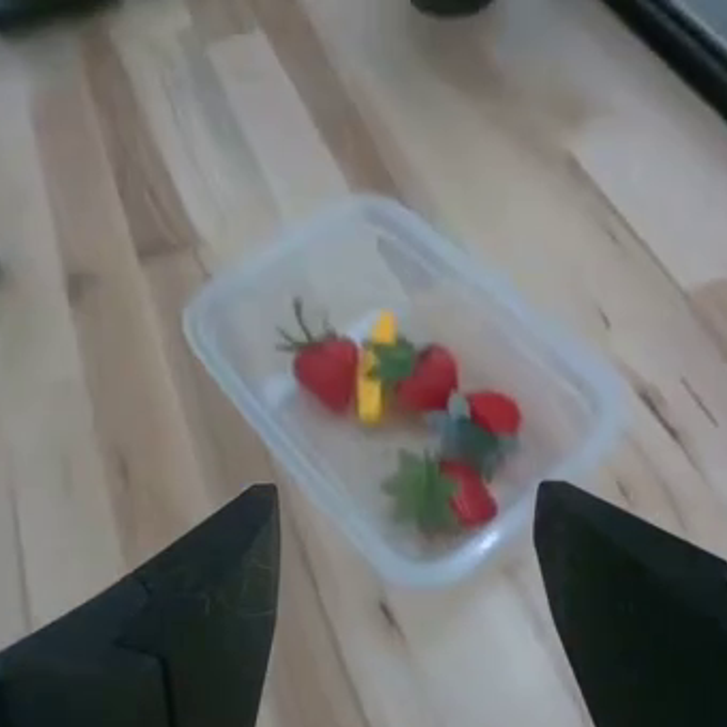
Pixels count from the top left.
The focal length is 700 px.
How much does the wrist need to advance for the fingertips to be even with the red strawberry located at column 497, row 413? About 184 mm, forward only.
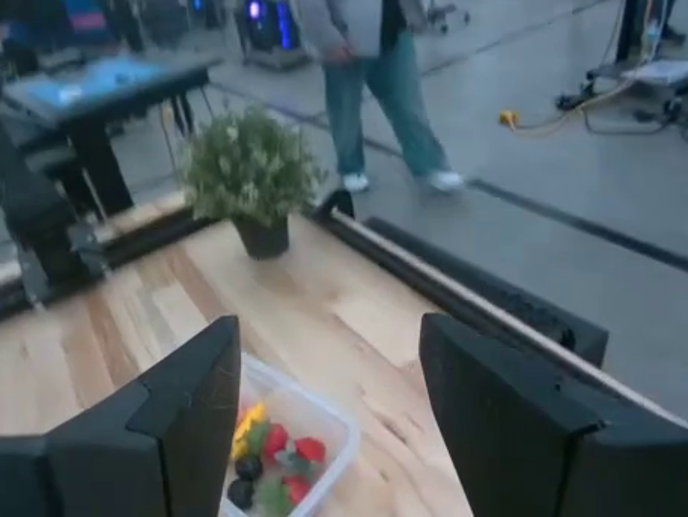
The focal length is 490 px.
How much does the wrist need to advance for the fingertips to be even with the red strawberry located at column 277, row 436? About 253 mm, forward only.
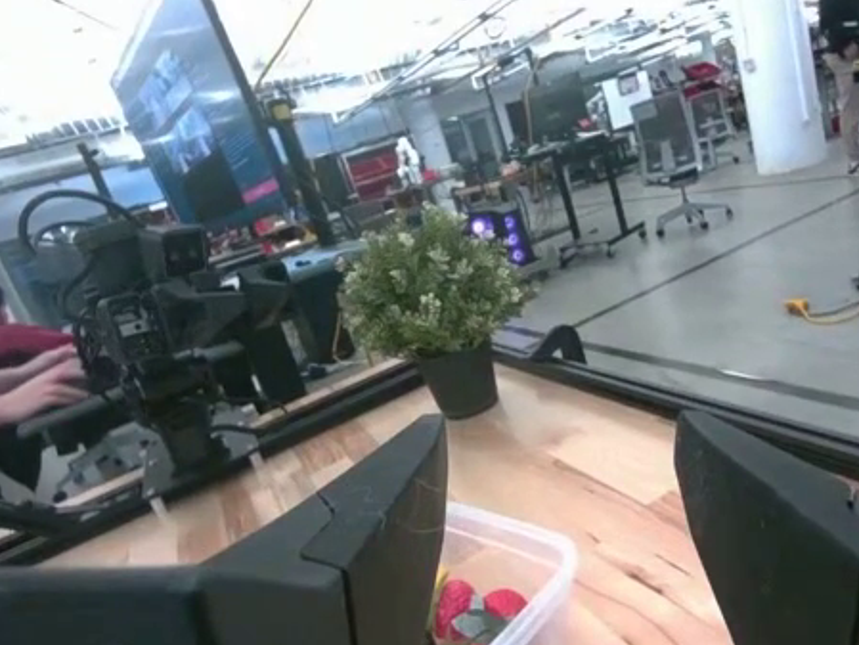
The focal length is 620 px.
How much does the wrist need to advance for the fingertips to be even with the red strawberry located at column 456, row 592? About 181 mm, forward only.
